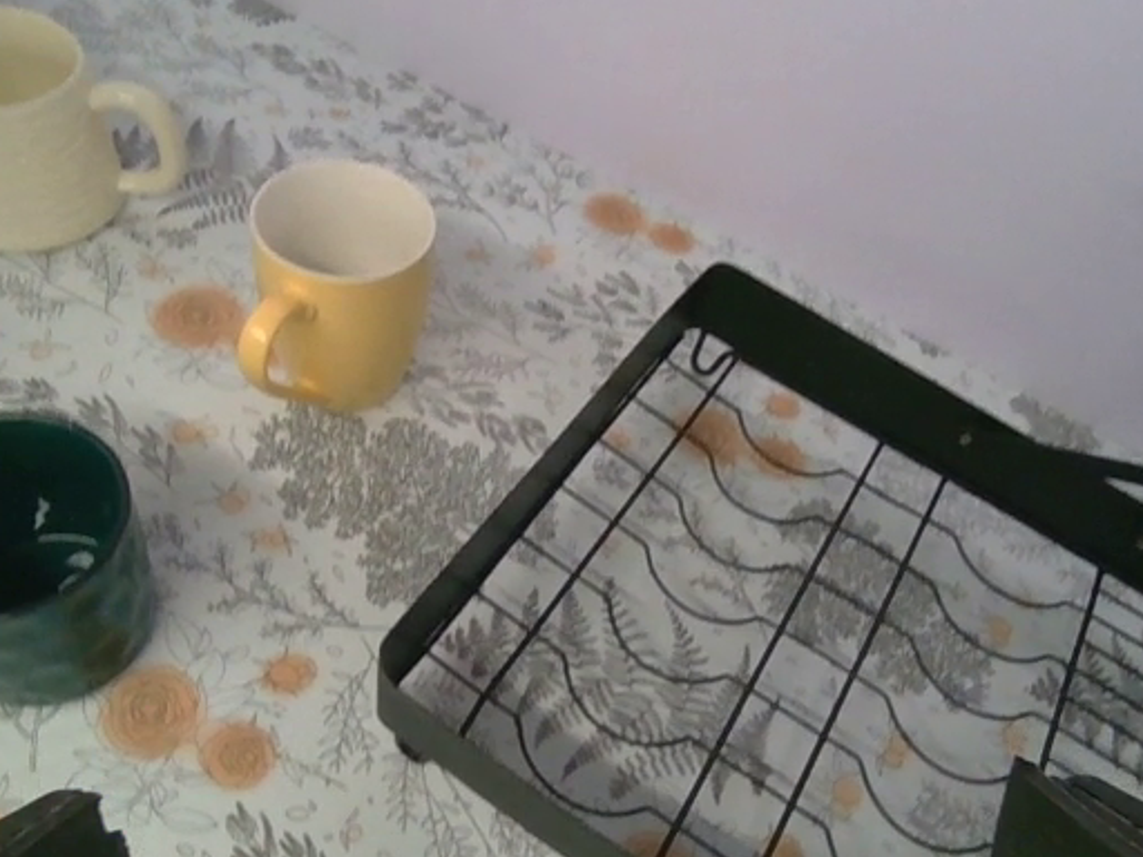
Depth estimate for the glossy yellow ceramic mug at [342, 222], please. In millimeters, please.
458 mm
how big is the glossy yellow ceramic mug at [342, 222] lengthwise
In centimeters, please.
11.6 cm
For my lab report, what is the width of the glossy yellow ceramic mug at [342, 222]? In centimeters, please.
7.2 cm
